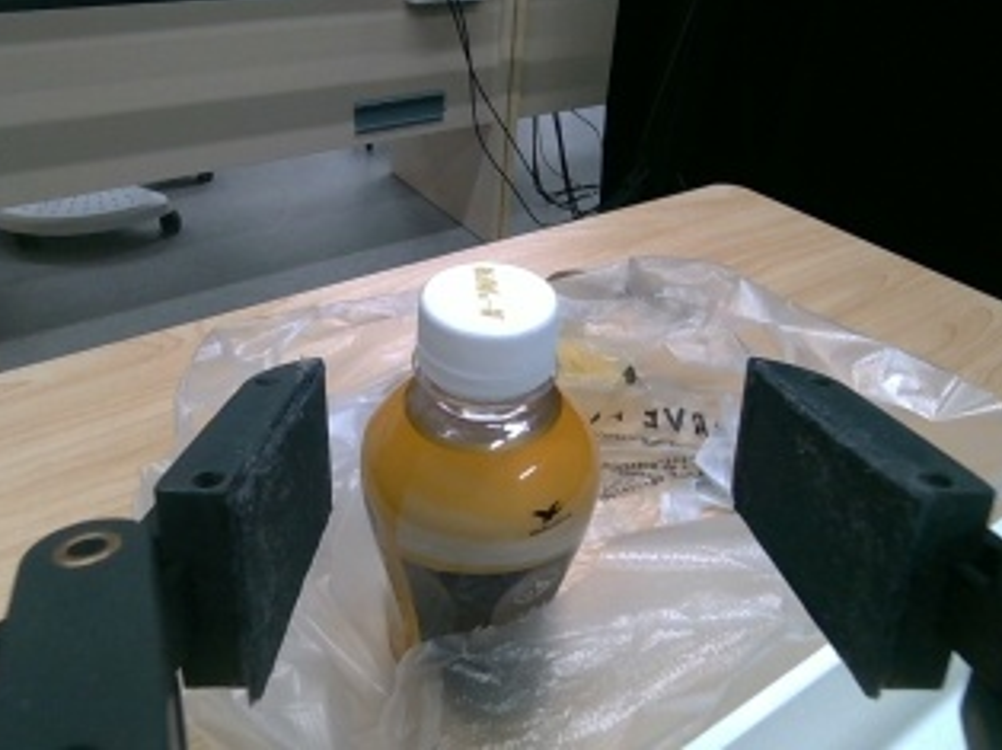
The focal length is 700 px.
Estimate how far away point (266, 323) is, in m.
0.28
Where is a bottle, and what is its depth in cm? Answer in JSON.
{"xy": [480, 457], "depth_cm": 14.9}
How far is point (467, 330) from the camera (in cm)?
13.7
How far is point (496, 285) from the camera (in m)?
0.15
